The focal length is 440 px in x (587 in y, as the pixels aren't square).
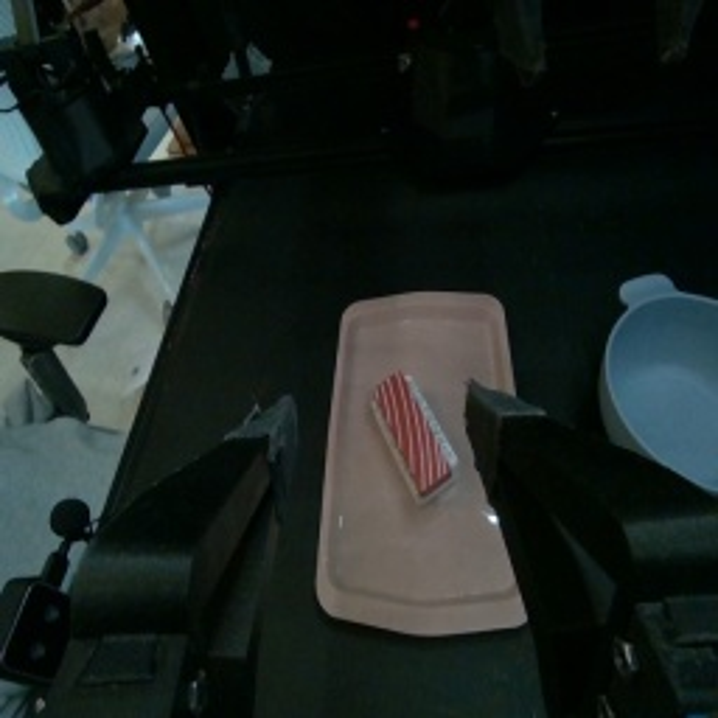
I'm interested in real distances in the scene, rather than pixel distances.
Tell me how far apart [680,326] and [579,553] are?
309 mm

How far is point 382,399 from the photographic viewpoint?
34.8 centimetres

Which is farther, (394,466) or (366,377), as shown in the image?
(366,377)

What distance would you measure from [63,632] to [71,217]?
46.6 cm

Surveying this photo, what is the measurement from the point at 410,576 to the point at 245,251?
344 mm

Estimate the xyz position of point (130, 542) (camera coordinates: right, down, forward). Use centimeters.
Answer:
(-3.9, 2.2, 7.4)

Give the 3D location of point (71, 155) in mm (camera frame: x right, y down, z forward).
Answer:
(-383, -213, 582)

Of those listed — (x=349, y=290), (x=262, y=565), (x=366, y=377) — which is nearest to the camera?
(x=262, y=565)

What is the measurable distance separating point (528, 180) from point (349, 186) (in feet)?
0.691

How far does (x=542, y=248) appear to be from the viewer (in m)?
0.444

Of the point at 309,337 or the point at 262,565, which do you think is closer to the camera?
the point at 262,565

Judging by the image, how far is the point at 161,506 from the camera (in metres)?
0.084

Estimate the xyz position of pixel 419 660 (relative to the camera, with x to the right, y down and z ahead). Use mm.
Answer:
(40, 144, 290)

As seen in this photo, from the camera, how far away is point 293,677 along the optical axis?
0.297 m

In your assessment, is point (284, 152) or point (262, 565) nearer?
point (262, 565)

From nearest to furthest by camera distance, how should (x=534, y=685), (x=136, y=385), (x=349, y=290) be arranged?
(x=534, y=685), (x=349, y=290), (x=136, y=385)

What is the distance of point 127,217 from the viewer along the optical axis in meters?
1.492

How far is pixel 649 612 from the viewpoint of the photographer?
7.0 centimetres

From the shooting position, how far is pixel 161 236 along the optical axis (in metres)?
1.741

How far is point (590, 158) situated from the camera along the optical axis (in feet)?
1.629

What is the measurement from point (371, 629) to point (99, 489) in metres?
0.367

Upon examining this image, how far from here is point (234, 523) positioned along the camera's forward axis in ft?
0.296

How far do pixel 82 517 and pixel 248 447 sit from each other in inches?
12.78
